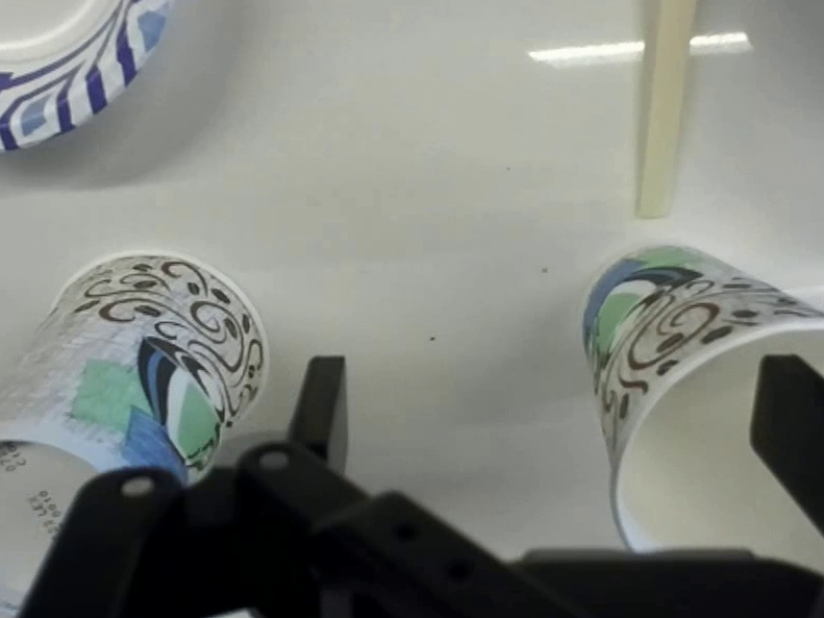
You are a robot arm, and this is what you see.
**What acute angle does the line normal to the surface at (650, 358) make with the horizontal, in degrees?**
7°

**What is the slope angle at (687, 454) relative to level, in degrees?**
16°

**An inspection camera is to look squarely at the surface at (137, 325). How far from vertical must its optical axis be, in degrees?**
84°

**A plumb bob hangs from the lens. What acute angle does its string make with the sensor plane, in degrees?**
67°

